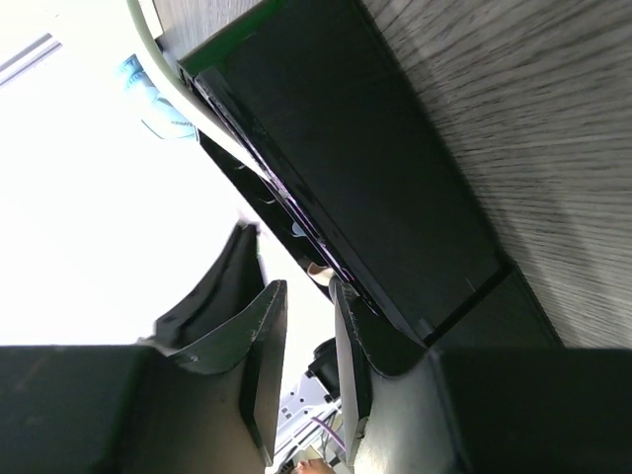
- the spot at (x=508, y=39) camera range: 7.9 centimeters
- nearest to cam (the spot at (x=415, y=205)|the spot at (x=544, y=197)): the spot at (x=544, y=197)
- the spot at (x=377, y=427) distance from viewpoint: 6.2 centimeters
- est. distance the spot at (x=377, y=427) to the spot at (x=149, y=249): 86.7 centimeters
